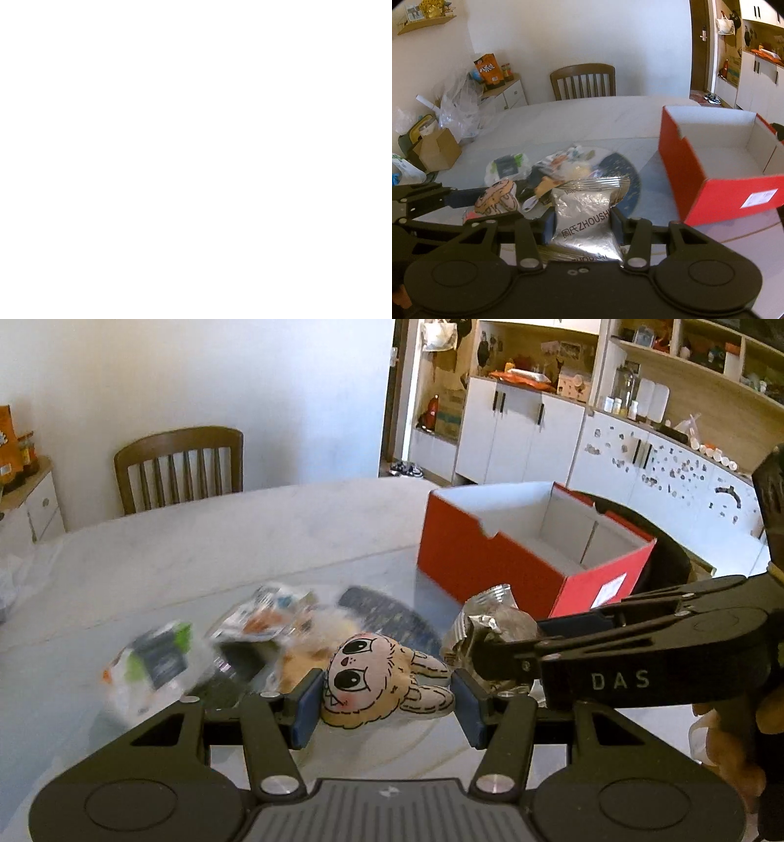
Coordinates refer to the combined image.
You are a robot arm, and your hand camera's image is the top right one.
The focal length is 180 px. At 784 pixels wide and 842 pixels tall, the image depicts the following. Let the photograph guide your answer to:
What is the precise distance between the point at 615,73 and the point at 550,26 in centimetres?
59.0

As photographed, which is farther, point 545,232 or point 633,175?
point 633,175

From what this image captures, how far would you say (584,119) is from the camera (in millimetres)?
548

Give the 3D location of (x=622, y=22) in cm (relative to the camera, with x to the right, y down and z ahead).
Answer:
(25.2, -96.5, 91.1)

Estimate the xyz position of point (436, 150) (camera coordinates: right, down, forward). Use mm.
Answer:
(-457, -53, 424)

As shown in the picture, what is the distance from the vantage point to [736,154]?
1.114 feet

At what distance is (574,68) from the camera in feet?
3.748

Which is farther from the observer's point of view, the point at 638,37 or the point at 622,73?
the point at 622,73

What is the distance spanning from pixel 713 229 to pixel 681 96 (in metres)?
1.311

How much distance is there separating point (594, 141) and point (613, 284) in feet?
1.373

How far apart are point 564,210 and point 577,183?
2.7 cm

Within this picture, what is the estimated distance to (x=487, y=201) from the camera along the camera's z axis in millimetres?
145

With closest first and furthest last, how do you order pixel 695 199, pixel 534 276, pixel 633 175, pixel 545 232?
pixel 534 276
pixel 545 232
pixel 695 199
pixel 633 175

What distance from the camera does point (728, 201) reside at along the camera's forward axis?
0.648ft

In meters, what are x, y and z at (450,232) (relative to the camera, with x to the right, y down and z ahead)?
(-0.077, 0.037, 0.079)

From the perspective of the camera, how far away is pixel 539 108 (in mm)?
677

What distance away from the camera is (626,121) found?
0.510 meters

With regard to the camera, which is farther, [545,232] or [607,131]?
[607,131]

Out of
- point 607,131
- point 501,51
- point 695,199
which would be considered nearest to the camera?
point 695,199

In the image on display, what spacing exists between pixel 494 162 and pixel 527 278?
349mm

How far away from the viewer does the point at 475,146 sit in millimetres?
542

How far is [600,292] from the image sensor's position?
0.138 ft

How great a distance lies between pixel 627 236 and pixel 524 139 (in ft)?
1.562
